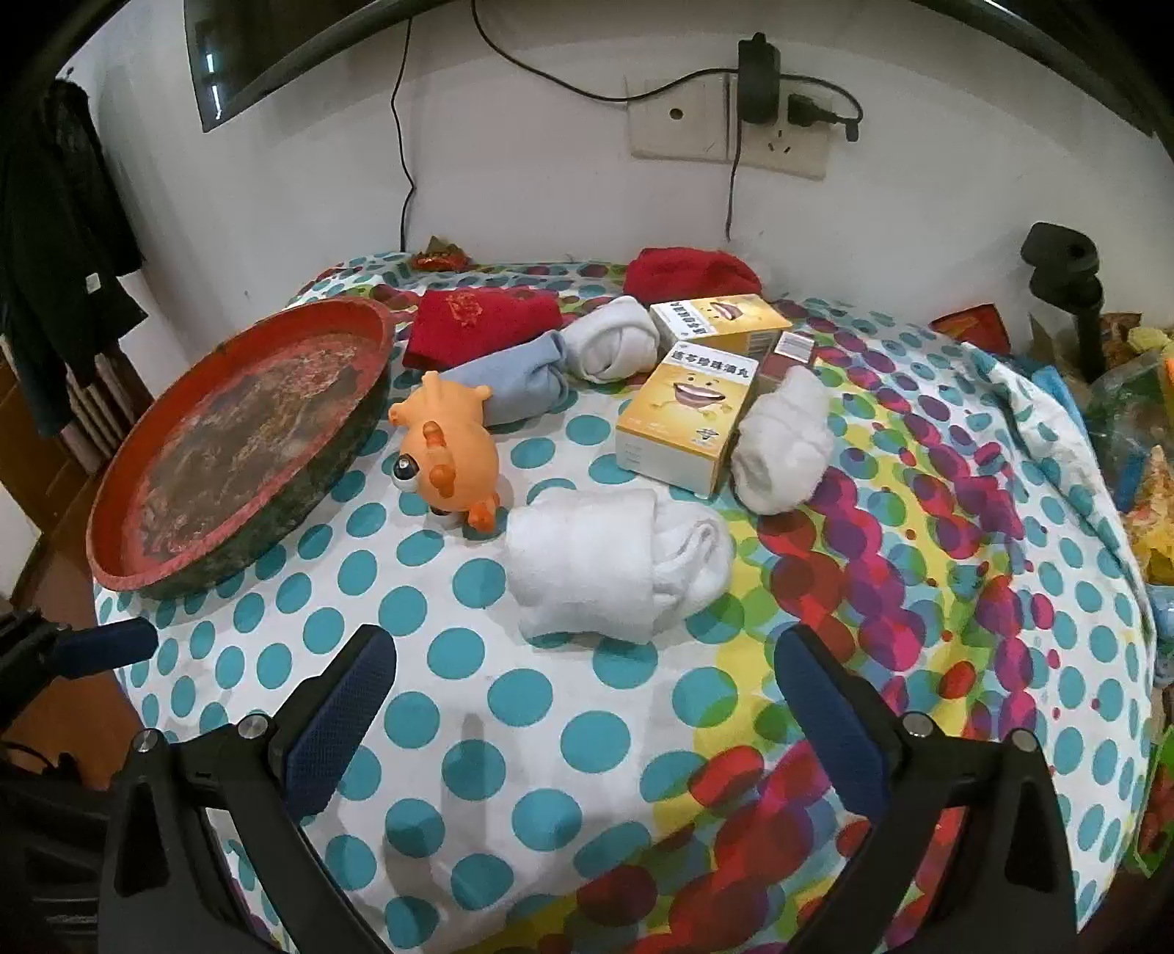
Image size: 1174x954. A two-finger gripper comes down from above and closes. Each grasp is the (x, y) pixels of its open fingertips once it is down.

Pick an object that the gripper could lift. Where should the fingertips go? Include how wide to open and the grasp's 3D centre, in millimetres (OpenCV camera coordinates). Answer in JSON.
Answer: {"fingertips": [[687, 492], [740, 668]], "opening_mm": 79, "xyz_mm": [48, 28, 166]}

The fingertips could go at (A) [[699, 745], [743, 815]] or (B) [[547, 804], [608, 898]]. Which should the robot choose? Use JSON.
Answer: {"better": "A", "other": "misses"}

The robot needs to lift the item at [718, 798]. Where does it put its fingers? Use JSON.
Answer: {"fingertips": [[687, 737], [744, 829]]}

